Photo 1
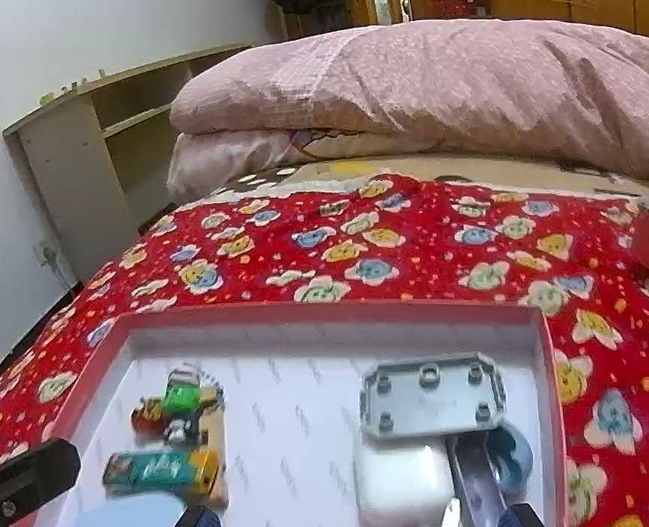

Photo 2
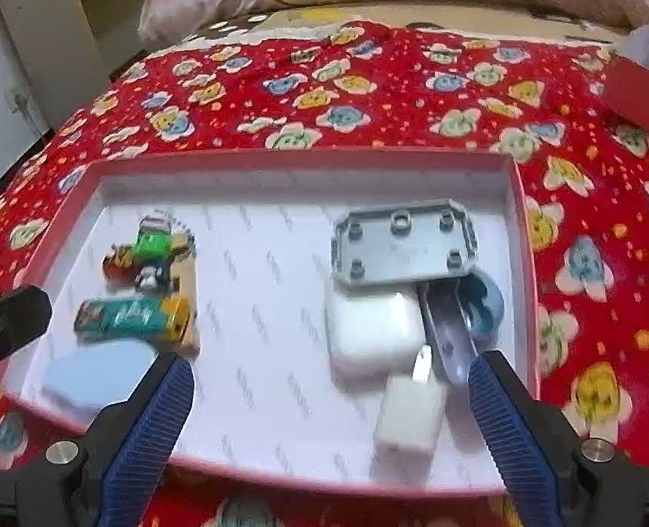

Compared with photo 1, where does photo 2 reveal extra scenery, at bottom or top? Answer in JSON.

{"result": "bottom"}

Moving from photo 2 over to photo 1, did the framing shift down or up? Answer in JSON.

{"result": "up"}

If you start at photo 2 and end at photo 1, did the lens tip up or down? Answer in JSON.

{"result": "up"}

